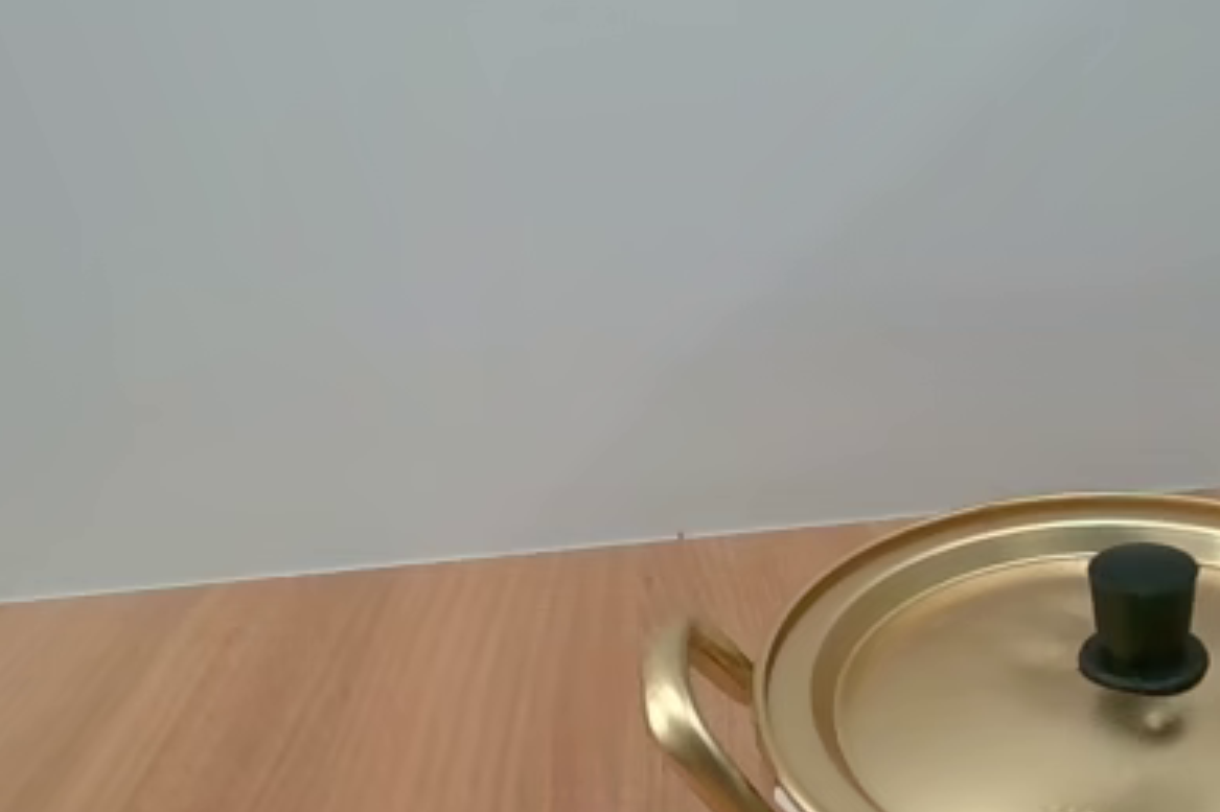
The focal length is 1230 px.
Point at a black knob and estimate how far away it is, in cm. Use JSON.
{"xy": [1146, 653], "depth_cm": 25.8}
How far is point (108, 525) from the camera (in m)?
0.494
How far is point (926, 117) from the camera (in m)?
0.431
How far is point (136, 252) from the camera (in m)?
0.440
